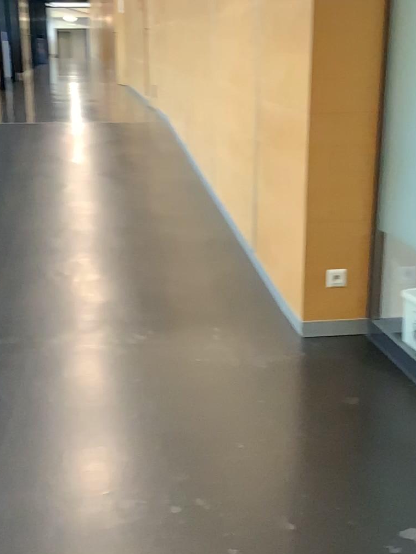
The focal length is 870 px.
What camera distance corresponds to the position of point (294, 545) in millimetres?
2471

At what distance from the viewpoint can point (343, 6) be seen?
151 inches

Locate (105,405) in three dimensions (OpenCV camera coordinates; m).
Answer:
(-0.40, 0.50, 3.40)

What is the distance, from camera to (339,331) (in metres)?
4.18

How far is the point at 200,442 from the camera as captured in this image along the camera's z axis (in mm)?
3109

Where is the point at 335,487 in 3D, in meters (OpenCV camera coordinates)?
(0.41, 0.68, 2.80)

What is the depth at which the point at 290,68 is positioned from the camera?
4.09 m

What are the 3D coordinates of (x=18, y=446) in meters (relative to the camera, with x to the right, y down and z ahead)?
(-0.66, 0.60, 3.05)

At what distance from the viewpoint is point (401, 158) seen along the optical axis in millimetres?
4058

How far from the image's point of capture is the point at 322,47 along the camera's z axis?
152 inches

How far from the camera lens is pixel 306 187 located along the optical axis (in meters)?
4.00

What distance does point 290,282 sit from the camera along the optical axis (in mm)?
4245
